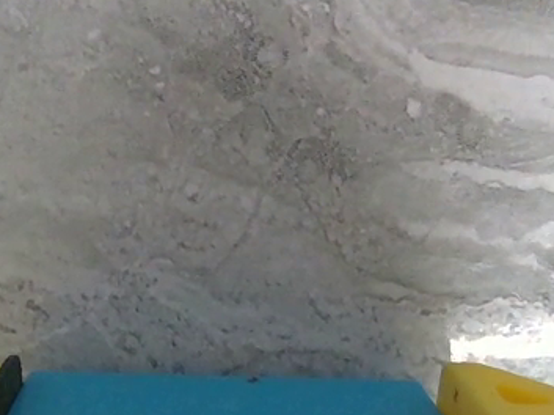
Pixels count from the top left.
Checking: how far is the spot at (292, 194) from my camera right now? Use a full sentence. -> From the look of it, the spot at (292, 194) is 10.0 cm from the camera.
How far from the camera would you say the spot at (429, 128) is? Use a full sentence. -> From the lens, the spot at (429, 128) is about 10.0 cm away.
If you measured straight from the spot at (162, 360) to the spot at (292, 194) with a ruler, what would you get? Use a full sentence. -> The 3D distance between the spot at (162, 360) and the spot at (292, 194) comes to 3.6 cm.
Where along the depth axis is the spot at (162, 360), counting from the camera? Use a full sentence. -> From the lens, the spot at (162, 360) is about 10.4 cm away.
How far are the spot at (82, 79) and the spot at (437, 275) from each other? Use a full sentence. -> distance from the spot at (82, 79) to the spot at (437, 275) is roughly 6.6 cm
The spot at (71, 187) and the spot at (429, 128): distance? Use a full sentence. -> The distance of the spot at (71, 187) from the spot at (429, 128) is about 5.8 cm.
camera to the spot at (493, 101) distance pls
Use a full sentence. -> The depth of the spot at (493, 101) is 10.1 cm.
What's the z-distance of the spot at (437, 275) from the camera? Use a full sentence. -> From the viewpoint of this photo, the spot at (437, 275) is 10.7 cm away.
